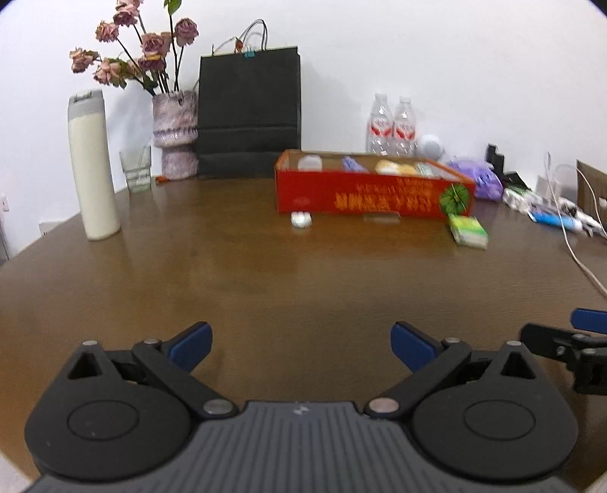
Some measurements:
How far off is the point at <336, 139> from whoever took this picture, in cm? 72.9cm
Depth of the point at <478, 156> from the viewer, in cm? 70.6cm
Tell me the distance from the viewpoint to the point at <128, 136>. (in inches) 29.0in
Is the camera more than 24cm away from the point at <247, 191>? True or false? true
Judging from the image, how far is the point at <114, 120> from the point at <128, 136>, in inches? 3.4in
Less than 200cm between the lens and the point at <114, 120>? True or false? true
